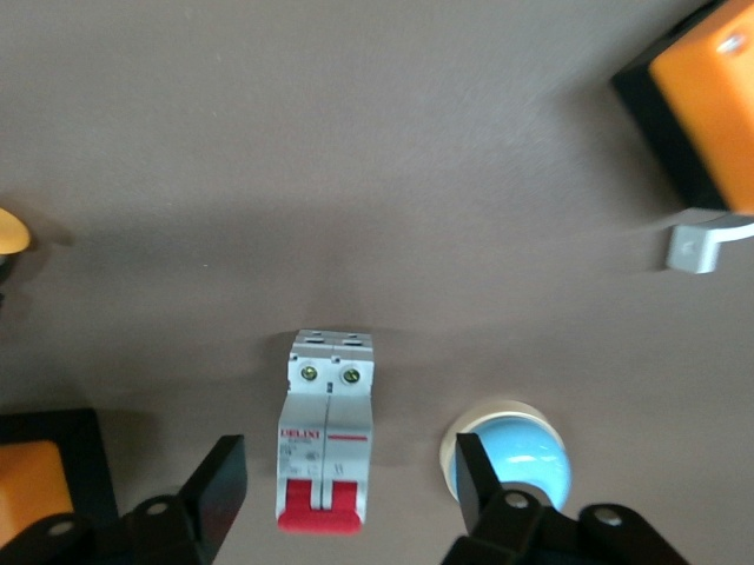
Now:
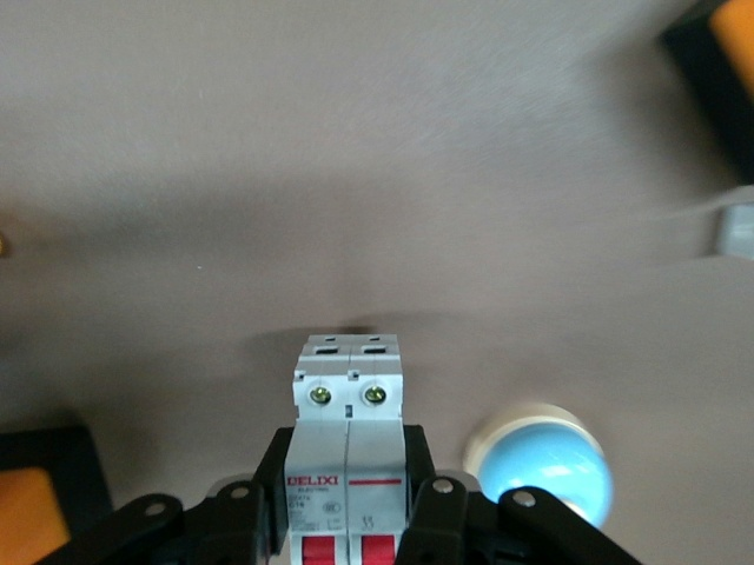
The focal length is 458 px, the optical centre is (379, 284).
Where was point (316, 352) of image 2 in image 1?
[306, 341]
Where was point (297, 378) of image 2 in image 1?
[292, 358]
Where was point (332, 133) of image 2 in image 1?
[328, 151]
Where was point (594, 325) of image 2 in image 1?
[558, 329]
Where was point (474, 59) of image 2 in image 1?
[453, 92]
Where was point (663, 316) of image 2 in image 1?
[620, 323]
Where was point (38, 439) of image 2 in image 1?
[49, 419]
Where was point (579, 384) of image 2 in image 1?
[544, 383]
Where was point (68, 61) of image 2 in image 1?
[100, 82]
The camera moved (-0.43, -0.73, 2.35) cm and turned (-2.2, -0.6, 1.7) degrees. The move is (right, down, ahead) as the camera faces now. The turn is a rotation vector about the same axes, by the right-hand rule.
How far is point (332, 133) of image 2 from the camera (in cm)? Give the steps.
Same point in image 1: (328, 151)
Lens distortion: small
With the camera's turn undone = (328, 151) rotated by (2.2, 0.6, -1.7) degrees = (328, 133)
Shift in x = 328 − 332 = -4 px, too small to triangulate
Depth by eye ≈ 18.2 cm
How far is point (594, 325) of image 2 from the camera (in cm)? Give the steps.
Same point in image 1: (558, 329)
Lens distortion: small
With the camera's turn undone = (558, 329) rotated by (2.2, 0.6, -1.7) degrees = (564, 306)
Shift in x = 564 − 594 = -30 px
Pixels from centre = 564 − 379 = 185 px
Depth = (focal length × move right − pixels from centre × move ahead) / shift = (458 × (-0.43) − 185 × 2.35) / (-30) = (-196.94 − 434.75) / (-30) = -631.69 / (-30) = 21.1 cm
